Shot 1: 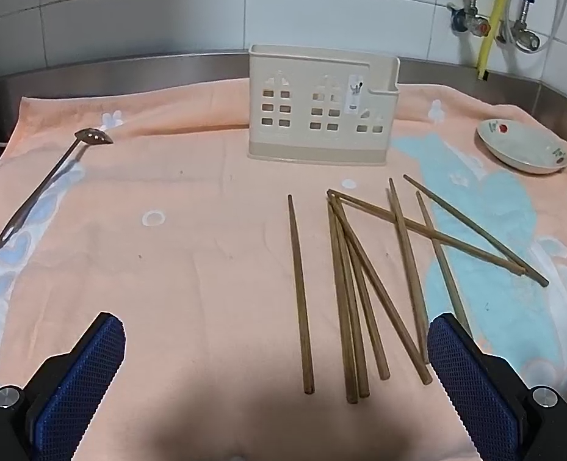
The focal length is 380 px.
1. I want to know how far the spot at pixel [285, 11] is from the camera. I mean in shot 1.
Roughly 51.4 cm.
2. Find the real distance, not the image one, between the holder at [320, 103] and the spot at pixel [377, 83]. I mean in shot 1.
About 10.2 cm.
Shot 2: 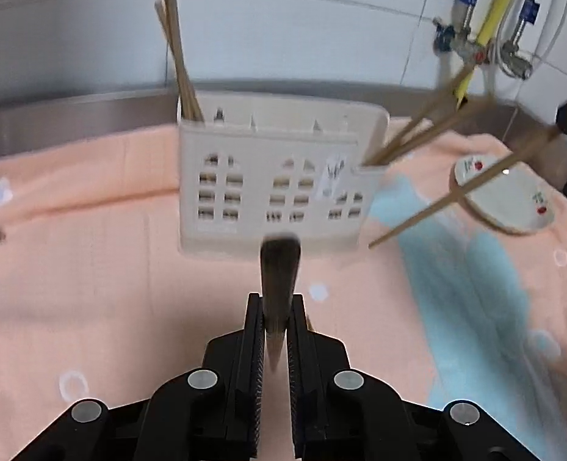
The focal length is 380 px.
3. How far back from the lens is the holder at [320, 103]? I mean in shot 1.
Depth: 44.5 cm.
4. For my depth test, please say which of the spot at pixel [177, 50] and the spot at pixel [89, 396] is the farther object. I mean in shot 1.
I'd go with the spot at pixel [177, 50].
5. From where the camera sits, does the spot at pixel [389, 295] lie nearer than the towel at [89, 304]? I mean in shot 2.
no
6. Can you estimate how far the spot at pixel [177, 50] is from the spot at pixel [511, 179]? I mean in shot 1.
I'd say 55.9 cm.
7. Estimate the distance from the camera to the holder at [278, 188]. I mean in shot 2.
Around 32.2 cm.
